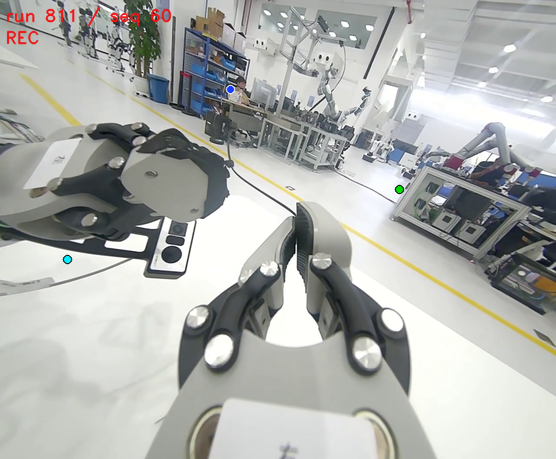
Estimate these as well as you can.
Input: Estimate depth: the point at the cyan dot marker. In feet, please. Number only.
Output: 1.1
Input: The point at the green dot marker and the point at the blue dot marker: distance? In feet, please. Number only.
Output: 14.2
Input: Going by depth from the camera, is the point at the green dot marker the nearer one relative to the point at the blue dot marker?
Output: nope
